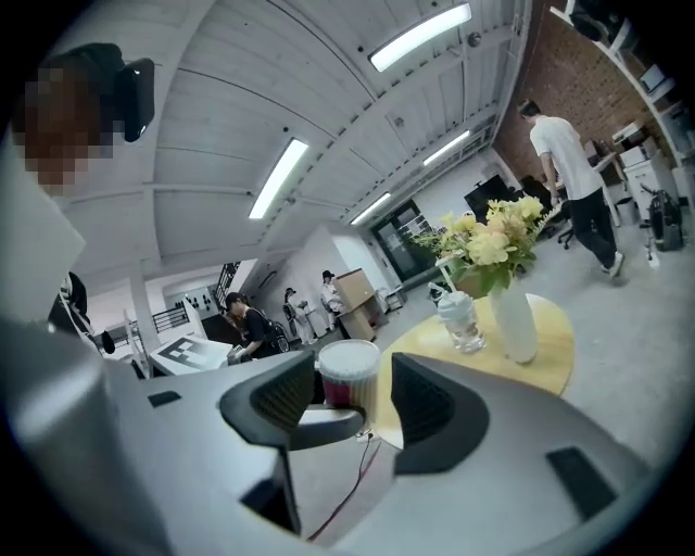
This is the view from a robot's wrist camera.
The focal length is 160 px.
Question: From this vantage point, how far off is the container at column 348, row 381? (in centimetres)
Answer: 11.1 centimetres, roughly.

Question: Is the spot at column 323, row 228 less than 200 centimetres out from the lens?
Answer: no

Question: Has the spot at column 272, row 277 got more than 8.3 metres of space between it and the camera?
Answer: no

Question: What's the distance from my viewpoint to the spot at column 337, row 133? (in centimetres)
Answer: Around 177.0 centimetres.

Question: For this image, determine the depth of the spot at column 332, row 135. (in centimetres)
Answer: 177.3 centimetres.

